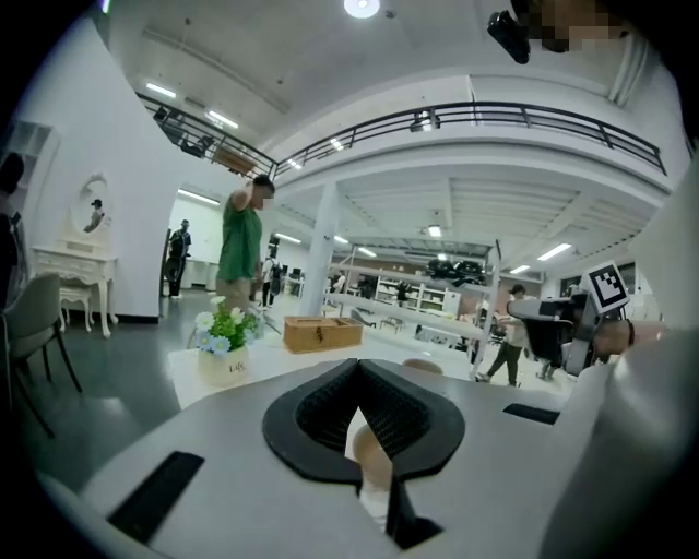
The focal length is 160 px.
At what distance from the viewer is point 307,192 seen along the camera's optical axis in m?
2.756

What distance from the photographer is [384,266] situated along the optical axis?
5.532 m

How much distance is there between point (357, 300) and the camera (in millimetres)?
2252

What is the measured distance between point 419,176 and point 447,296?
4.778 meters

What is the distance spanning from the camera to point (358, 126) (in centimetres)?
235.9

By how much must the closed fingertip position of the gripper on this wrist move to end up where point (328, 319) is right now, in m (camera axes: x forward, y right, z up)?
(0.537, -0.113, -0.112)

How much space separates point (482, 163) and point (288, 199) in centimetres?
333.8

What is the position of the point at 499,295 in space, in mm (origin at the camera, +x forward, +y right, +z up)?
(4457, 4839, -573)

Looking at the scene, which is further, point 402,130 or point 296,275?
point 296,275

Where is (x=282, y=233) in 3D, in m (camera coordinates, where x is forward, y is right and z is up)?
(4.883, -2.278, 1.430)

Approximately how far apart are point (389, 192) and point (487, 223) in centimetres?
202.0

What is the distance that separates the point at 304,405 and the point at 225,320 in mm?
329

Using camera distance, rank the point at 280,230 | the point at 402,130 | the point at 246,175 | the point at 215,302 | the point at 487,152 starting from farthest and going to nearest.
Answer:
the point at 280,230
the point at 246,175
the point at 402,130
the point at 487,152
the point at 215,302

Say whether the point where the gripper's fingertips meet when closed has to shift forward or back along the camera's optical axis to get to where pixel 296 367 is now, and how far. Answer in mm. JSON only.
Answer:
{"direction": "forward", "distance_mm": 312}

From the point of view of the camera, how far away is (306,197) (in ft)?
9.777

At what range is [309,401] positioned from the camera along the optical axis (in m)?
0.061

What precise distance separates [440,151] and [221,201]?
4.874m

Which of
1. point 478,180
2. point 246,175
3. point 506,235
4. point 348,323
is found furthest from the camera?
point 246,175

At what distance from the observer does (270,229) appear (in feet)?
15.656

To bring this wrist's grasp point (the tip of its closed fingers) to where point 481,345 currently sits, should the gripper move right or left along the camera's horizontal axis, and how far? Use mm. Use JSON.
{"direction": "right", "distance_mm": 1102}

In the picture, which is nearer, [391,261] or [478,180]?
[478,180]

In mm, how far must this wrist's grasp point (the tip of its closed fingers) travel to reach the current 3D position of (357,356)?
502

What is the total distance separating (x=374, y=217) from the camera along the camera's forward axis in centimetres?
386.8

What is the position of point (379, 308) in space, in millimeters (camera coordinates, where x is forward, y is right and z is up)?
(1976, 305, -369)

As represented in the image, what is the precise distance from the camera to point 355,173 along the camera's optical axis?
79.82 inches

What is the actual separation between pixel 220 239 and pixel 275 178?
218.9 cm

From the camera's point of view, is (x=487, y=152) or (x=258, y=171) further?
(x=258, y=171)
